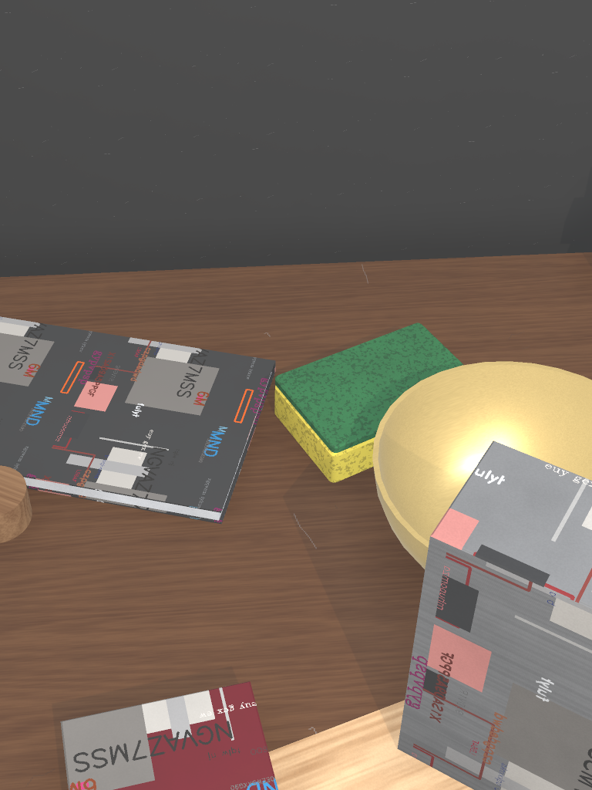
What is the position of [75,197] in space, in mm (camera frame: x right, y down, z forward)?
(-157, -140, 796)

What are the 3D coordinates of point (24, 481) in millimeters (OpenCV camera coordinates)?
(-154, 49, 632)

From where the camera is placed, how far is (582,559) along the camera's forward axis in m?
0.421

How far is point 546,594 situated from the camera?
0.414 metres

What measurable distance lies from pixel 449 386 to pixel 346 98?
23.5 cm

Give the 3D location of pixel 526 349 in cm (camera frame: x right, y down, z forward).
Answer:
(15.6, -3.1, 75.8)

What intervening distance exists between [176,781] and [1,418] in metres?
0.279

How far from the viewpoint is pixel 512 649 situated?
44.5 cm

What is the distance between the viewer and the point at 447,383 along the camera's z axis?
64.7 centimetres

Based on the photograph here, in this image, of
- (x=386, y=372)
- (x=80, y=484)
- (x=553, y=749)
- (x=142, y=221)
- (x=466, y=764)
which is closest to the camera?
(x=553, y=749)

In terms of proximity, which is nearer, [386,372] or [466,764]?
[466,764]

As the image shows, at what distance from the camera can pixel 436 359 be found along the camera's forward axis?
2.296 feet

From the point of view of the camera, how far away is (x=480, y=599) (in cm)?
43.7

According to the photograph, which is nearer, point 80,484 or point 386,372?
point 80,484

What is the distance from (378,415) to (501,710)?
0.747ft

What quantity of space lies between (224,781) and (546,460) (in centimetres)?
27.8

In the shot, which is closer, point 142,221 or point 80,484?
point 80,484

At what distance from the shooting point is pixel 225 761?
501 millimetres

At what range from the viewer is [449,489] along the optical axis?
654 millimetres

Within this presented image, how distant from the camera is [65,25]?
2.329ft

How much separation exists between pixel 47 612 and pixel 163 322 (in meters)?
0.247

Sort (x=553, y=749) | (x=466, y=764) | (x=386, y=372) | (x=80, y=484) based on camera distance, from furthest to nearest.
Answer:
(x=386, y=372)
(x=80, y=484)
(x=466, y=764)
(x=553, y=749)

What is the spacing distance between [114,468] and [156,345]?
0.370 feet
